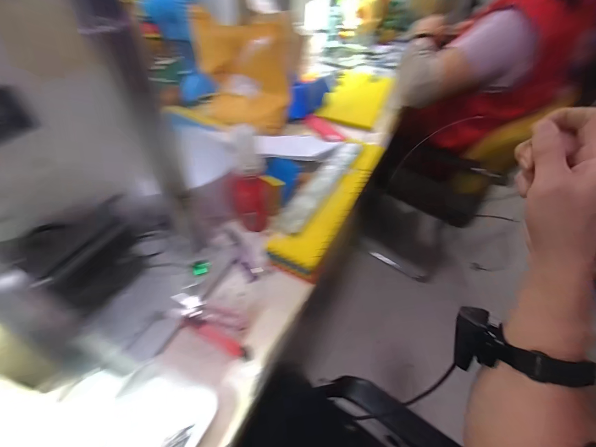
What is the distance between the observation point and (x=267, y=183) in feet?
1.574

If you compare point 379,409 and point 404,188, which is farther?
point 404,188

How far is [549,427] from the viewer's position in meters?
0.264

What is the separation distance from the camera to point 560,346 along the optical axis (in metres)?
0.270

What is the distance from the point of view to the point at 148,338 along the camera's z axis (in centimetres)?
34.8

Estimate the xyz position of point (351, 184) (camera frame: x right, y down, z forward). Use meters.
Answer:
(0.097, -0.071, 0.508)

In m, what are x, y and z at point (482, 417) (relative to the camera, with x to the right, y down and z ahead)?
(0.202, 0.213, 0.306)

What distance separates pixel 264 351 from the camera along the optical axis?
1.187 ft

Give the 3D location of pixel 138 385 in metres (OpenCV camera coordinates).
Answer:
(-0.187, 0.190, 0.328)

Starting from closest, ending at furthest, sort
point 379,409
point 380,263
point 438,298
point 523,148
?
point 523,148
point 379,409
point 438,298
point 380,263

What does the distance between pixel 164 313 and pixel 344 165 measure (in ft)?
1.287

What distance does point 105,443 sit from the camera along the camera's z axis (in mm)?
297

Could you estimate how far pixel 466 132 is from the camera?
0.782 metres

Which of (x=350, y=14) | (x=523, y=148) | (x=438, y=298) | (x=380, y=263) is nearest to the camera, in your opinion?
(x=523, y=148)

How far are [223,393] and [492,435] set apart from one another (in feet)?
0.966

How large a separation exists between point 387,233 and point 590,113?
1071mm

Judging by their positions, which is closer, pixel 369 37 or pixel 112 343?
pixel 112 343

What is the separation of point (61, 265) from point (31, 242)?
0.048 meters

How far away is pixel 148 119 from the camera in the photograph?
0.275 metres

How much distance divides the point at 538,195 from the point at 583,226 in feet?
0.140

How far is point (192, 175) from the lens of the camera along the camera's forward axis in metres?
0.474

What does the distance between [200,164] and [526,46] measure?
2.423ft

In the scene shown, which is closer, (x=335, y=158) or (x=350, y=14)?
(x=335, y=158)
